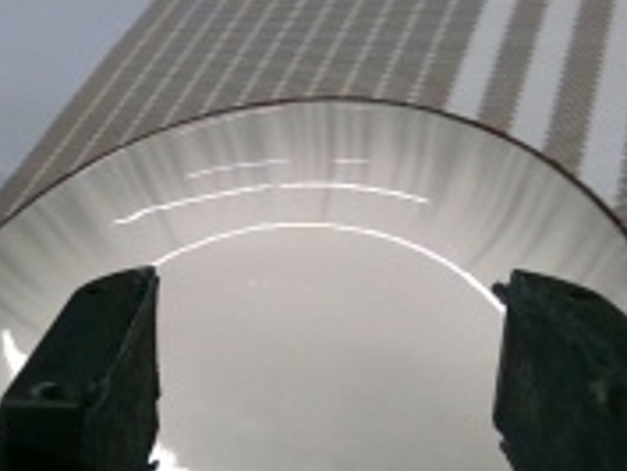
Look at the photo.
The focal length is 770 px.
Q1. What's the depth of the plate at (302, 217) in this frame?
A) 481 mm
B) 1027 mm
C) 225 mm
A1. C

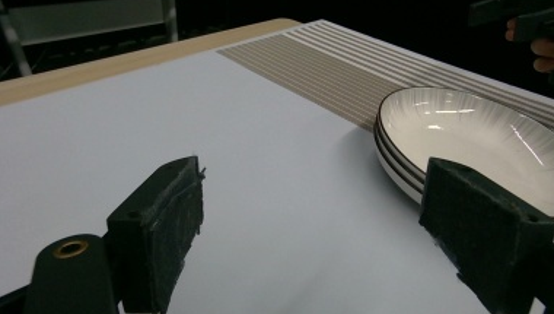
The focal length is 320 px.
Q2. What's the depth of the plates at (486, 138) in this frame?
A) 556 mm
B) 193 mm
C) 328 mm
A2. C

